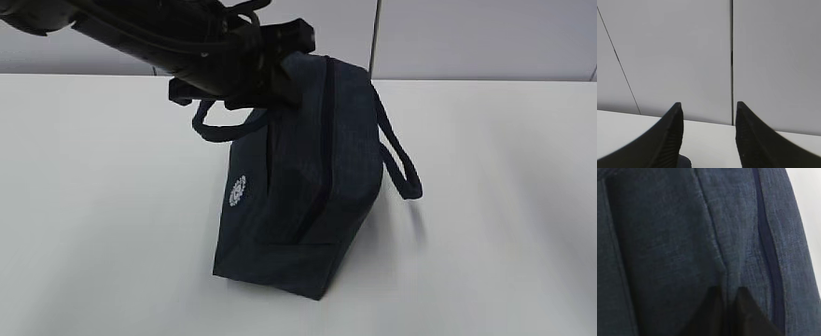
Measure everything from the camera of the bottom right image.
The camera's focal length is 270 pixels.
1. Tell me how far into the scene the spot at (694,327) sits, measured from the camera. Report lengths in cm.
It's roughly 8.7 cm from the lens.
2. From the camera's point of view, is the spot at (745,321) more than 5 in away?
Nope
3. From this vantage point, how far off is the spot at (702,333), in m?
Somewhere near 0.082 m.
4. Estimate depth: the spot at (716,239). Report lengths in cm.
Around 11.1 cm.
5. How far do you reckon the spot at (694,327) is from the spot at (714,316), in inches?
Around 0.3 in, point to point.
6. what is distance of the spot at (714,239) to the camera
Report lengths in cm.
11.1 cm, roughly.
